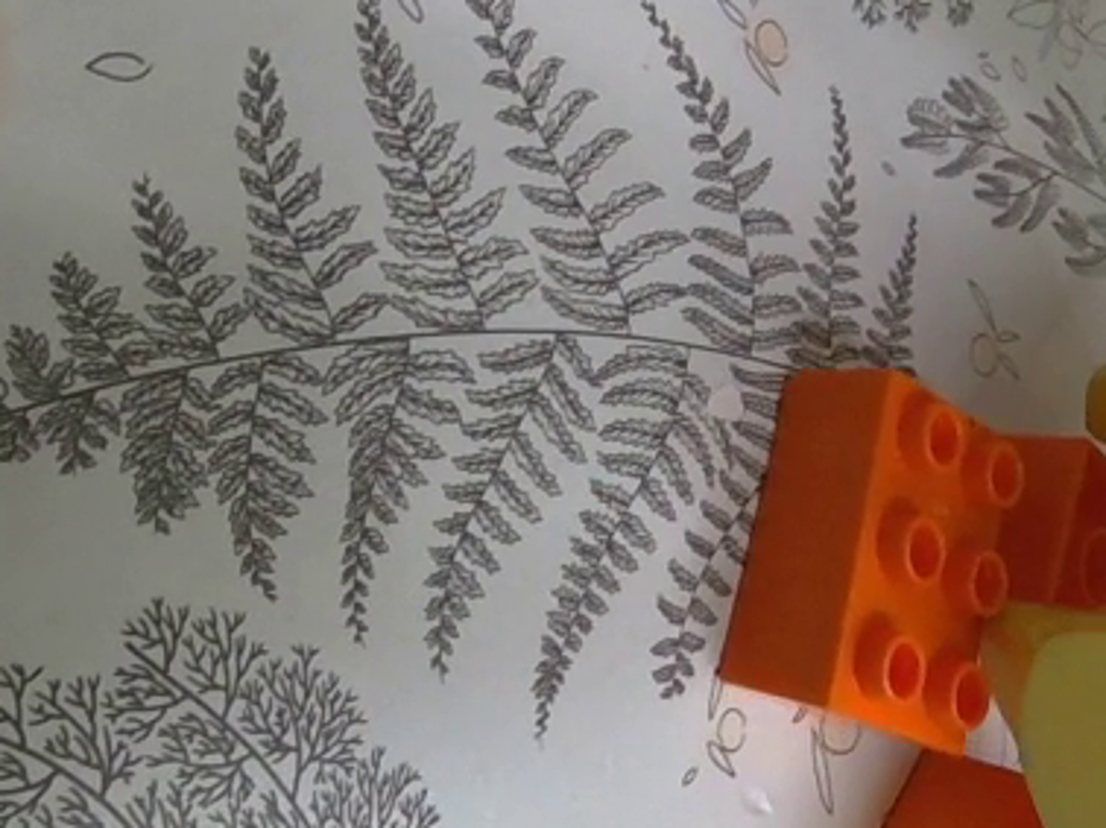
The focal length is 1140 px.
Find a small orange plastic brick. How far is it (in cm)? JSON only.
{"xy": [873, 583], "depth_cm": 15.3}
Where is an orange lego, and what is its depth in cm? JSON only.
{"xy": [1086, 539], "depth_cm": 17.4}
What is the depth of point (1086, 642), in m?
0.09
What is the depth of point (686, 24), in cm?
17.1
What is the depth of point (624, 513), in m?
0.16
